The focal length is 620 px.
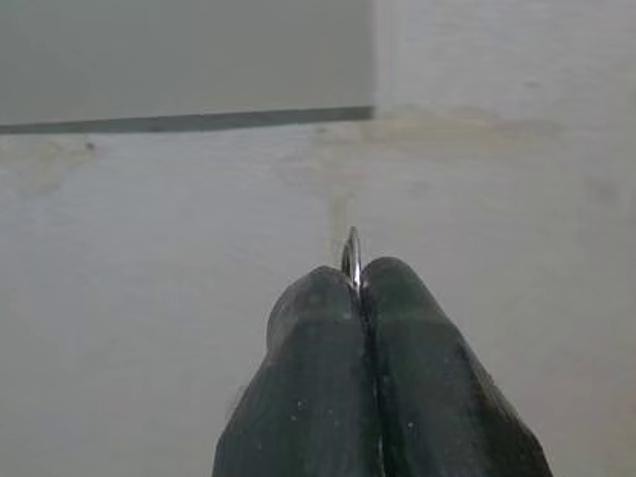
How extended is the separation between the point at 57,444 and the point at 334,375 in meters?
0.556

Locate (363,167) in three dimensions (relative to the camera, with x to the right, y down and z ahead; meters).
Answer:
(0.030, -0.047, 0.412)

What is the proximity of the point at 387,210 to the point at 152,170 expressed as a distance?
16.5 cm

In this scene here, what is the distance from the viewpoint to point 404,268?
9.2 centimetres

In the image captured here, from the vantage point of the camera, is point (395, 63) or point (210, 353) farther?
point (210, 353)

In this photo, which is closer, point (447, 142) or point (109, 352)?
point (447, 142)

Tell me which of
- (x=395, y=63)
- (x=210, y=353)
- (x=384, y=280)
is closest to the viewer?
(x=384, y=280)

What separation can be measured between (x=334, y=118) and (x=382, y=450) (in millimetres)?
352

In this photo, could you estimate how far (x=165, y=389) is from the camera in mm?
504

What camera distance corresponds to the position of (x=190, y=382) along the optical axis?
0.498 meters

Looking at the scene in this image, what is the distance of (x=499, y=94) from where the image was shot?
0.385 m

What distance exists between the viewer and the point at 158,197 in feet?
1.428

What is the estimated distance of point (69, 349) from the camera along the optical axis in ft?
1.634

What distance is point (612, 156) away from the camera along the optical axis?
0.395 meters

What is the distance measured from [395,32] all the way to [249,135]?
11.2cm

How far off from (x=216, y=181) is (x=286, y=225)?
0.189ft

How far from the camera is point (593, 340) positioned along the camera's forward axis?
17.68 inches

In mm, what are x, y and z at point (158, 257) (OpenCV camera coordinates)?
(-118, 14, 455)

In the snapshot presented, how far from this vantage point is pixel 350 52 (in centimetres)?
38.1

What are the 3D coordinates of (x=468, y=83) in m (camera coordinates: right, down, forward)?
(0.092, -0.095, 0.384)

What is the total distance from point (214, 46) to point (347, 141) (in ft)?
0.337

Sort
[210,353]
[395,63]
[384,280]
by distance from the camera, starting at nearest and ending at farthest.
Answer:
[384,280], [395,63], [210,353]
